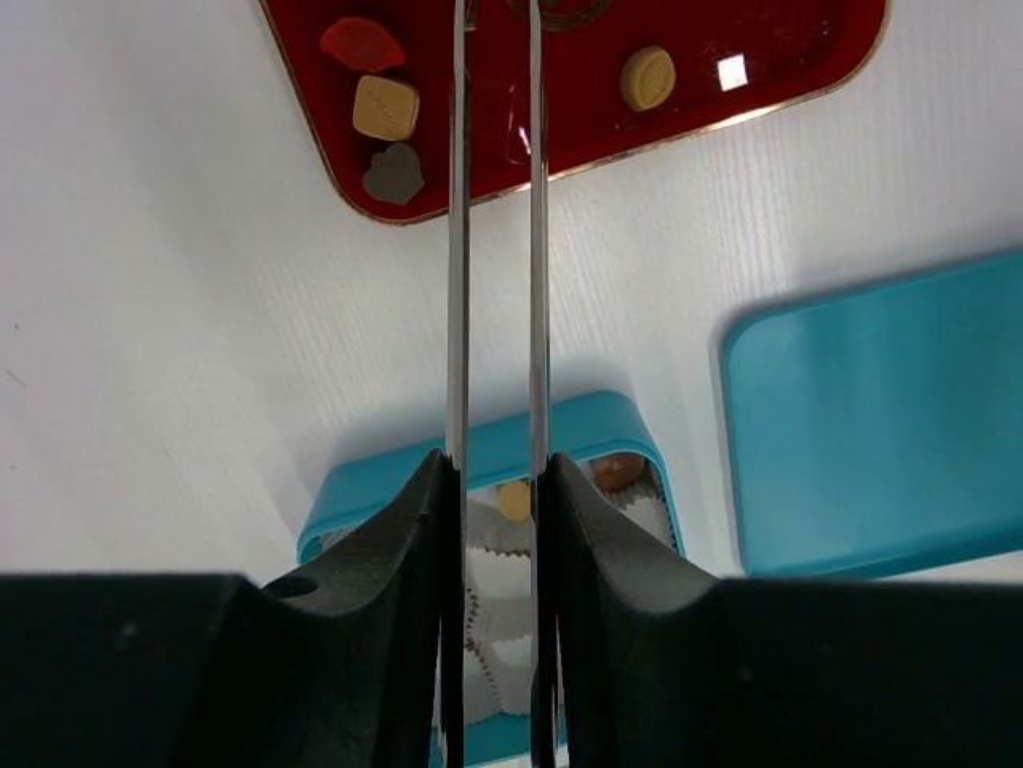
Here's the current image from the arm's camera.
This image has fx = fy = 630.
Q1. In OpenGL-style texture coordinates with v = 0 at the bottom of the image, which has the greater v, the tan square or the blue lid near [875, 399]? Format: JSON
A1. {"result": "the tan square"}

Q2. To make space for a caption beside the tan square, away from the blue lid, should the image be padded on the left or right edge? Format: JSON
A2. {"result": "left"}

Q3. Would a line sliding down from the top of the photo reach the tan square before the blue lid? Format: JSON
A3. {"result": "yes"}

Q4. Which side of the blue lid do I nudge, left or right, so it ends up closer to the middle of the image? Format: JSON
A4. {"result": "right"}

